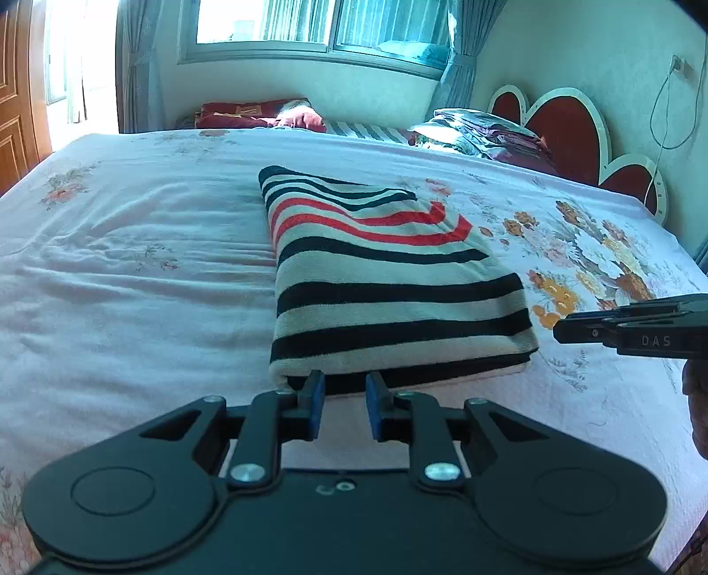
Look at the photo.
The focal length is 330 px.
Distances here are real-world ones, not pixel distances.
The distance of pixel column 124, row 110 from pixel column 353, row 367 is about 2.10m.
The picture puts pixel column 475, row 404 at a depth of 0.09m.
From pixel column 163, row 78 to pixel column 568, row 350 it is 2.18m.
